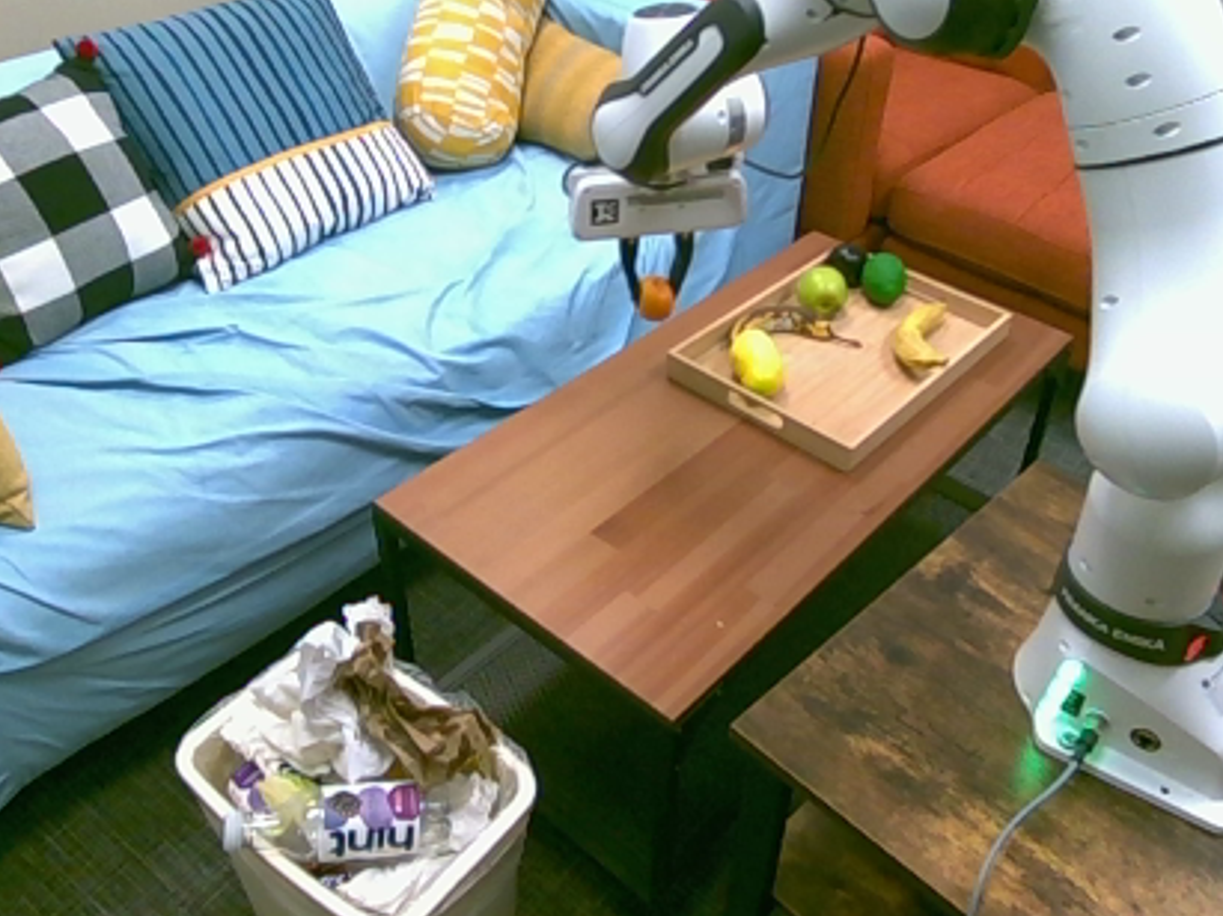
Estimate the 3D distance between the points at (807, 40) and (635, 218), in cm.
37.4
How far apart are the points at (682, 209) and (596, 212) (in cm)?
9.7
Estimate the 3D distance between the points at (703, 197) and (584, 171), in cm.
13.7
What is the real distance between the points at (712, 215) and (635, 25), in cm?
24.3
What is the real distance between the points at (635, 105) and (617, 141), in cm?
4.0
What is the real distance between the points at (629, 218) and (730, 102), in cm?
21.5
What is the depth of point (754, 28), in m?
0.96
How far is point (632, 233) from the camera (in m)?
1.31
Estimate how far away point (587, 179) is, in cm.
127.1
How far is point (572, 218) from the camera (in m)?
1.29
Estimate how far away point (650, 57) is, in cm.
117.5
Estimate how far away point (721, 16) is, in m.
0.98
